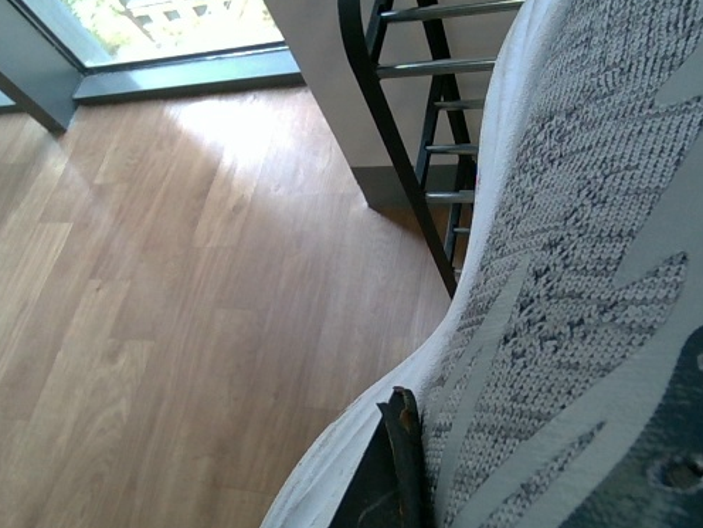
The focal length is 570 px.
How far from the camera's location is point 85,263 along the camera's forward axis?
1.078 meters

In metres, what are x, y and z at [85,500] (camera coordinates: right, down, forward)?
(-0.389, 0.345, 0.822)

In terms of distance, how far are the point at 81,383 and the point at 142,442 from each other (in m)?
0.178

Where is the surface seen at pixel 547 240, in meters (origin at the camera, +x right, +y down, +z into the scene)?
(0.029, -0.003, 0.084)

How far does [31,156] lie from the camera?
4.356 ft

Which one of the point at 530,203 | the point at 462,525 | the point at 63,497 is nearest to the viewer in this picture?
the point at 462,525

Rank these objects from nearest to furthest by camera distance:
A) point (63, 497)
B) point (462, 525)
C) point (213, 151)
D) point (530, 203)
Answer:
point (462, 525)
point (530, 203)
point (63, 497)
point (213, 151)

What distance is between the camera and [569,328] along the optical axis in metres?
0.071

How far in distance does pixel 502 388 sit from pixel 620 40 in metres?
0.064

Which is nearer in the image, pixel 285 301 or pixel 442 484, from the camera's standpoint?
pixel 442 484

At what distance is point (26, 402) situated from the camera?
955 mm

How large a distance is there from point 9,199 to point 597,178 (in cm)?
142.8

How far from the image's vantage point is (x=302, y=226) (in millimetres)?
943

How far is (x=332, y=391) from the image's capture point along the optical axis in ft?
2.530

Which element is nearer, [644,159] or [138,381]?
[644,159]

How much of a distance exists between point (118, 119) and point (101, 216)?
271 millimetres

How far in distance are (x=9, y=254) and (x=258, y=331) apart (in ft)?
2.108

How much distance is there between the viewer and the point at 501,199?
0.104 meters

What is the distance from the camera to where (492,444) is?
70 mm

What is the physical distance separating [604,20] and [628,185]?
41mm

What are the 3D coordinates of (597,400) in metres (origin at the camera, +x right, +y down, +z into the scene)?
(0.028, 0.015, 0.063)

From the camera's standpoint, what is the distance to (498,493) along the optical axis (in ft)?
0.210

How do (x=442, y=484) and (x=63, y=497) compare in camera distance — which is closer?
(x=442, y=484)
